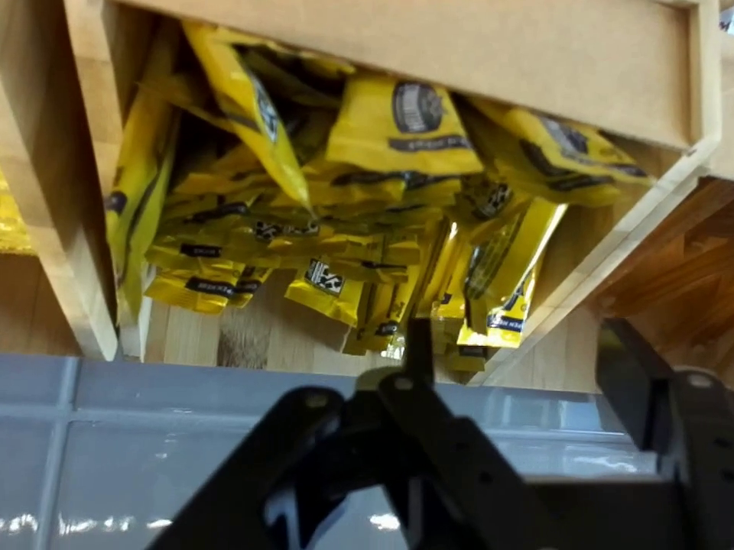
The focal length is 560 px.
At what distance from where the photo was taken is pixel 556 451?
34.5cm

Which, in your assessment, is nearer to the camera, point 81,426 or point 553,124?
point 553,124

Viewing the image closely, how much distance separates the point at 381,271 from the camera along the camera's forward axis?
204mm

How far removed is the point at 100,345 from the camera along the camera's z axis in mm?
210

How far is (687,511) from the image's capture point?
0.261ft

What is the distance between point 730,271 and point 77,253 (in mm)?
299

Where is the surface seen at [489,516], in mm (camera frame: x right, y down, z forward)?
(17, 33, 75)

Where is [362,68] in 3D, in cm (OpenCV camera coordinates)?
(-0.1, -4.9, 13.3)

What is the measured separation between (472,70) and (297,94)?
44 mm

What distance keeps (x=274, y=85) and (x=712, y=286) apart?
0.884 ft

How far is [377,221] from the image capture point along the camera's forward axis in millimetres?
162

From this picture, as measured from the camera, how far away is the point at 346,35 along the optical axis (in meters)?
0.129

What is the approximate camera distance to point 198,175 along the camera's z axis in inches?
5.56

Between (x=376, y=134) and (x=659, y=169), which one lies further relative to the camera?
(x=659, y=169)

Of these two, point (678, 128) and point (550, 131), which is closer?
point (550, 131)

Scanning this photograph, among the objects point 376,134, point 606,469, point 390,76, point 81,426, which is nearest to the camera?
point 376,134

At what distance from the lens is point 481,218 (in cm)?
17.9

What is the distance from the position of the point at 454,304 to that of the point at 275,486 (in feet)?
0.523

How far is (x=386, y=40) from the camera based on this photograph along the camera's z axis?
0.132m

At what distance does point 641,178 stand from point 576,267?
83mm

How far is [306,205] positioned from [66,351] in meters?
0.155

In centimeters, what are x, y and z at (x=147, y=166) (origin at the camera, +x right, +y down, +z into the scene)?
(-4.9, -2.5, 13.2)

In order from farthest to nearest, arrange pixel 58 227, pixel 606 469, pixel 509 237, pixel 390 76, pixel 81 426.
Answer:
1. pixel 606 469
2. pixel 81 426
3. pixel 509 237
4. pixel 58 227
5. pixel 390 76
